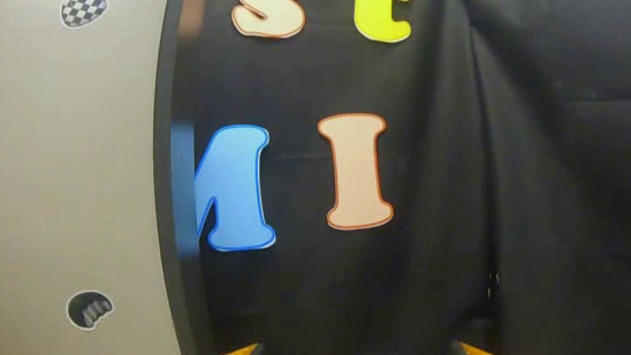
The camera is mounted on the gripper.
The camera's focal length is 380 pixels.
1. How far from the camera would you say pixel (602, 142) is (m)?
0.472 m.
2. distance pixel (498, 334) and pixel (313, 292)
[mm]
469 mm.
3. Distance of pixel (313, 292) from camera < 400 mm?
No.
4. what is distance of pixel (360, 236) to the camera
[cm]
91.2 cm.
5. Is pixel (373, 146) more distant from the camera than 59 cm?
Yes.
